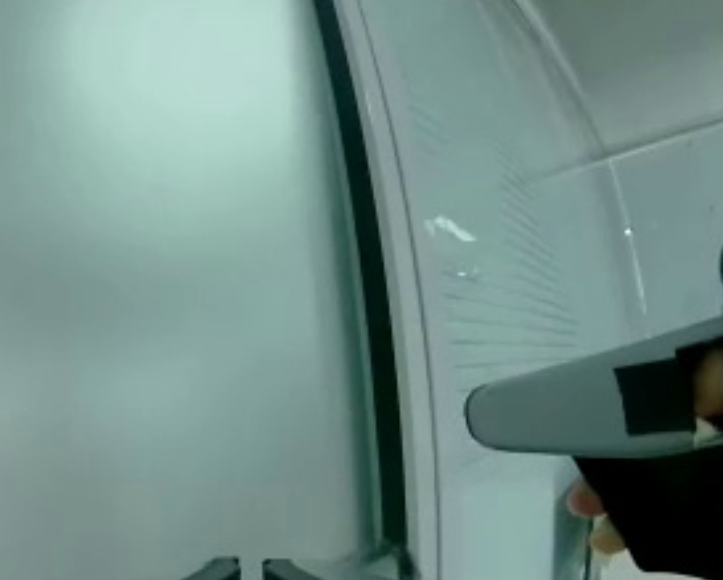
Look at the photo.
> Hey, which is nearer the camera, the spot at (152, 573) or the spot at (597, 565)?
spot at (152, 573)
> Report the depth value at the spot at (80, 533). Report lengths in millimeters. Leave out the unit.
116
> Quick one: depth of the spot at (282, 417) (millimeters)? Leave out the unit.
212
> Which would the camera see as farther away: the spot at (1, 237) or the spot at (255, 411)?
spot at (255, 411)
> How far does the spot at (25, 223) lie from the point of view of this shot (millimeters)? Leave out the unit.
132
> What's the straight distance from the spot at (80, 533) over to the spot at (597, 565) (millimeters)? Leave out the unit.
704
> Tell me how far it is between the spot at (25, 223) and the spot at (282, 417). Report lengths in millimeters. Leave out the unit.
163
